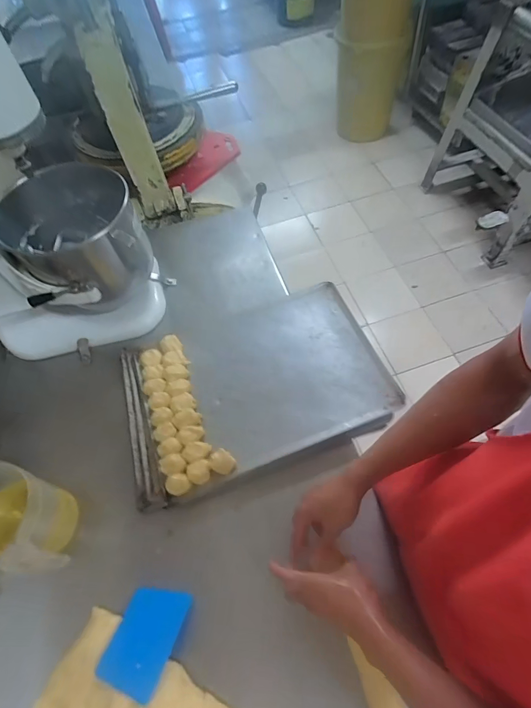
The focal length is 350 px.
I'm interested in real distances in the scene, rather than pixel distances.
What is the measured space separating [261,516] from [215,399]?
0.745 ft

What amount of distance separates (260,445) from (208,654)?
305 millimetres

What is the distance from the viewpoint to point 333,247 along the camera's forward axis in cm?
201.1

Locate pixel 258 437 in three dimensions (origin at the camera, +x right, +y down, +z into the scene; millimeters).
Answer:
(-10, 152, 615)

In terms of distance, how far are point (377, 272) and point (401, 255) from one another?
0.567 feet

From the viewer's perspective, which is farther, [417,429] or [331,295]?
[331,295]

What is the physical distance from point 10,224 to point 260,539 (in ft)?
2.508

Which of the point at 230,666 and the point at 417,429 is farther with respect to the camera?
the point at 230,666

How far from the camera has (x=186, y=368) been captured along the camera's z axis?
2.305 feet

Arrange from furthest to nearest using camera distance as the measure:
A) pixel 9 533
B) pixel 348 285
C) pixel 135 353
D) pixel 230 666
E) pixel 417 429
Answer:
pixel 348 285, pixel 135 353, pixel 9 533, pixel 230 666, pixel 417 429

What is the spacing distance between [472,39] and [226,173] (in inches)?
72.82

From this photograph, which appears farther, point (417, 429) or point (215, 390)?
point (215, 390)

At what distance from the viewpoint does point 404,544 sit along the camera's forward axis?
0.447 metres

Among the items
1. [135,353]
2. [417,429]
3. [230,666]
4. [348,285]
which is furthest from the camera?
[348,285]

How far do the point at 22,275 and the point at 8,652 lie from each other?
2.059ft

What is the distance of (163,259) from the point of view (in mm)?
882

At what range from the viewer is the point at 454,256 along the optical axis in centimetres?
184.8

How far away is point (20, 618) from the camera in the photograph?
1.860ft

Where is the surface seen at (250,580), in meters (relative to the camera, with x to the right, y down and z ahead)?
(-0.022, 0.365, 0.537)

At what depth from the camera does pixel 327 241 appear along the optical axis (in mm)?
2034

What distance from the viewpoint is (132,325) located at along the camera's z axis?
34.18 inches

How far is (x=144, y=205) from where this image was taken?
99.7cm

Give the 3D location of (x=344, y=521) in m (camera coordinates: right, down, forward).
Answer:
(0.105, 0.221, 0.438)
